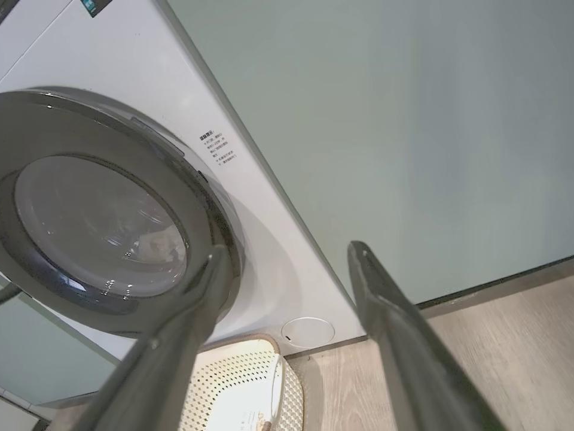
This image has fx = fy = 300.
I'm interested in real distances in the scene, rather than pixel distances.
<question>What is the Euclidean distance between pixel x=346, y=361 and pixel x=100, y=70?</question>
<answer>66.0 centimeters</answer>
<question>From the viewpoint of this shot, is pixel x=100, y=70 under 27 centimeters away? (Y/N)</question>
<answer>N</answer>
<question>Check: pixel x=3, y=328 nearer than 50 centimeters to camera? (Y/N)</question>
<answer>N</answer>
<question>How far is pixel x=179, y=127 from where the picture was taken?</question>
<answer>37.6 centimeters</answer>
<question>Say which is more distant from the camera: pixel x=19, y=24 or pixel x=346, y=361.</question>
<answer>pixel x=346, y=361</answer>
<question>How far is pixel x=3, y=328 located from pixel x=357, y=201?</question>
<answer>88.0 centimeters</answer>
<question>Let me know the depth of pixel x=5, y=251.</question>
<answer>49.3 centimeters</answer>
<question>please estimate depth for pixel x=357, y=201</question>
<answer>42.9 centimeters</answer>
